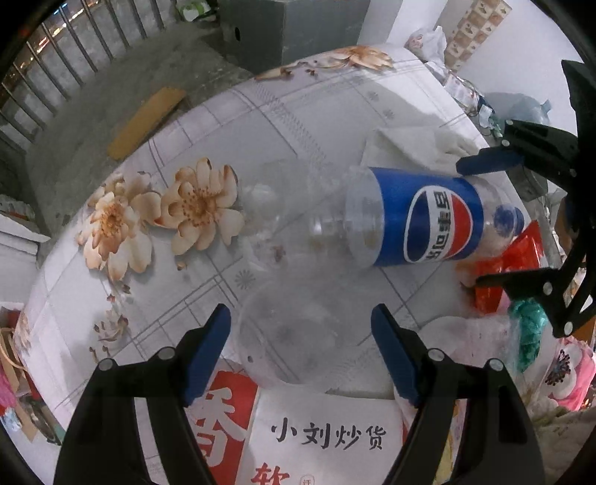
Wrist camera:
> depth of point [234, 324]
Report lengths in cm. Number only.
14.6
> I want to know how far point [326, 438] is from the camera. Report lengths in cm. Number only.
10.7
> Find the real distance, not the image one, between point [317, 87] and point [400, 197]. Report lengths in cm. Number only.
15.0
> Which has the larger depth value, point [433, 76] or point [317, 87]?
point [433, 76]
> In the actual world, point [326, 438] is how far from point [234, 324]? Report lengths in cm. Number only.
9.8
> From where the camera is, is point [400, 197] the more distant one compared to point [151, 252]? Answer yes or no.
no
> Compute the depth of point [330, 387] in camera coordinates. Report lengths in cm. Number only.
14.3
